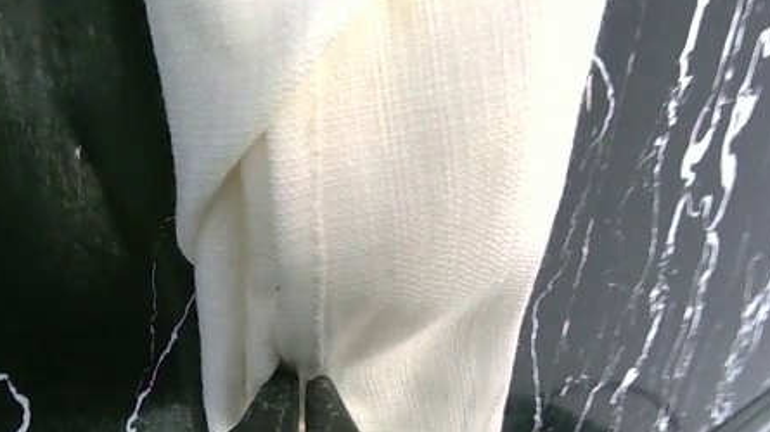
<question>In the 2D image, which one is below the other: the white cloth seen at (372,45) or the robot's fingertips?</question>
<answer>In the 2D image, the robot's fingertips are below the white cloth seen at (372,45).</answer>
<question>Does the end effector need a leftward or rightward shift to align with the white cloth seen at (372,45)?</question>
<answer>It's right for the white cloth seen at (372,45).</answer>
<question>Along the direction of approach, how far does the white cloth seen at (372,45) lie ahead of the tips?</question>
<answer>3.4 cm ahead.</answer>
